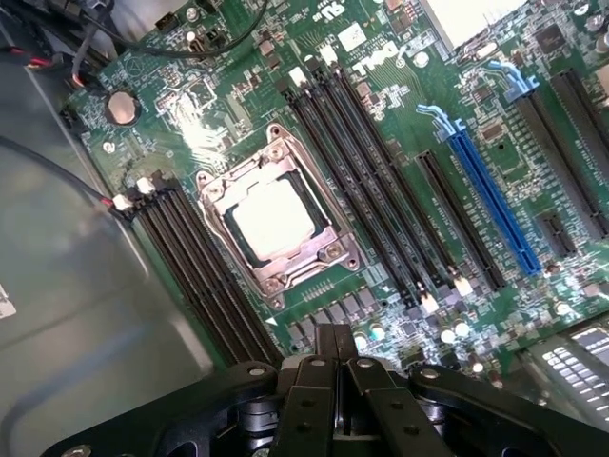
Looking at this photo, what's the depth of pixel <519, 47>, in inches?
~8.0 inches

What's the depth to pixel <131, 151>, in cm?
~25.0 centimeters

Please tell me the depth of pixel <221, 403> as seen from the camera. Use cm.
~9.2 centimeters

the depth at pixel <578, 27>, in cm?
~19.7 centimeters

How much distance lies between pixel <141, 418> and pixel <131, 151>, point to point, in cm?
~20.9 centimeters

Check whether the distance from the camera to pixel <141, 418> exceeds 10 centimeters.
No

